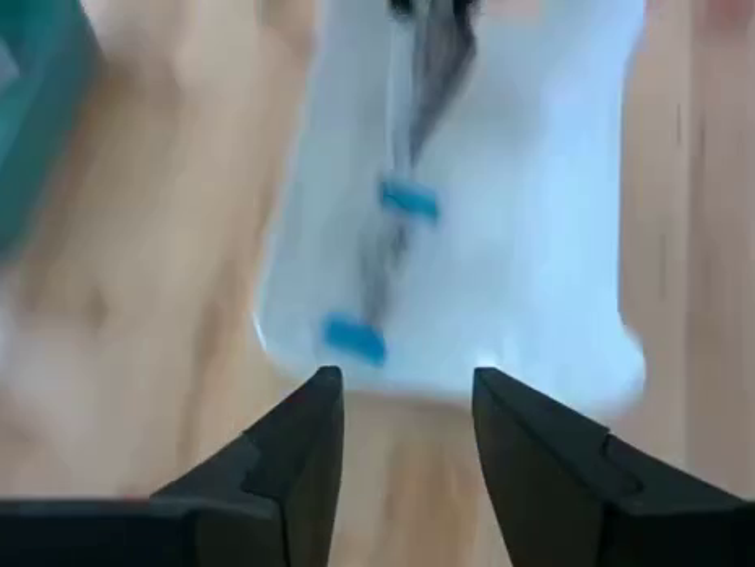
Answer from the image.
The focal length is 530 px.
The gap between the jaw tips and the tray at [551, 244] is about 18.5 centimeters.
